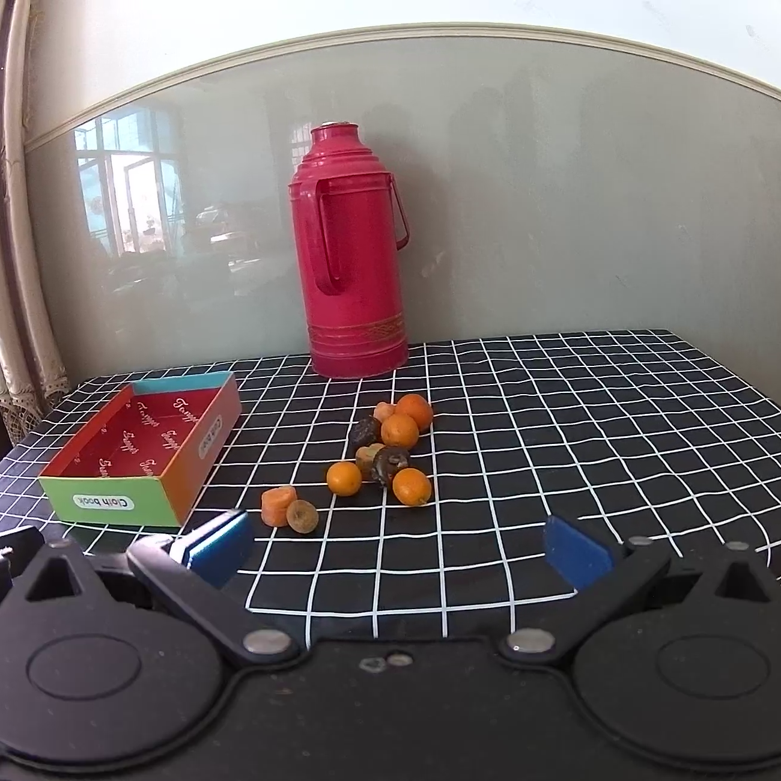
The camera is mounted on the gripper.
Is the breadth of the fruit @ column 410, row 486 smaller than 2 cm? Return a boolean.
false
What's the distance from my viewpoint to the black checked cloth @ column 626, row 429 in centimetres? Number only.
43.9
